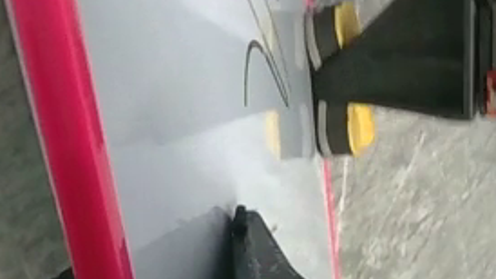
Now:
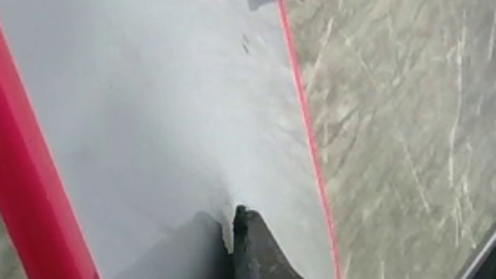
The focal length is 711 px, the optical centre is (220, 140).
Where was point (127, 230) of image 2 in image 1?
moved
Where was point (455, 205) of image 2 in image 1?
out of view
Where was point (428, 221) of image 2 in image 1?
out of view
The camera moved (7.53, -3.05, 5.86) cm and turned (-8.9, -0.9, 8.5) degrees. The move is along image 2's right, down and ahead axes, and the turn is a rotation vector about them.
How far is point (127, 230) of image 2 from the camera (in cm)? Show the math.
In image 1: it moved, so can't triangulate
Estimated depth ~ 9.7 cm
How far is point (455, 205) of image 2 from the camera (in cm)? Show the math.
In image 1: out of view, so can't triangulate
Estimated depth ~ 55.6 cm
